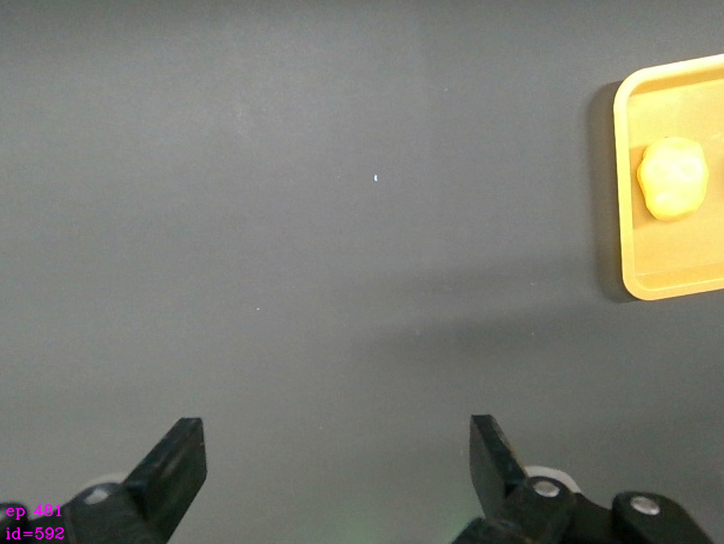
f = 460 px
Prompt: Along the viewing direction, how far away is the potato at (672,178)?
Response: about 48.8 cm

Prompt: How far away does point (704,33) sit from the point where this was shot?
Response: about 49.7 cm

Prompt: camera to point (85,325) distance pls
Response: about 58.4 cm

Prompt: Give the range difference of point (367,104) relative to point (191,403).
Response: about -8.5 cm

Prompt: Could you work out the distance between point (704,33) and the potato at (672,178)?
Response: about 16.7 cm

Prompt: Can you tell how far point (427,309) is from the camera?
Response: about 57.1 cm

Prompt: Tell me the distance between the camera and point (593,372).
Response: about 58.6 cm

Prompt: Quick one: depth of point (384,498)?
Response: about 63.2 cm

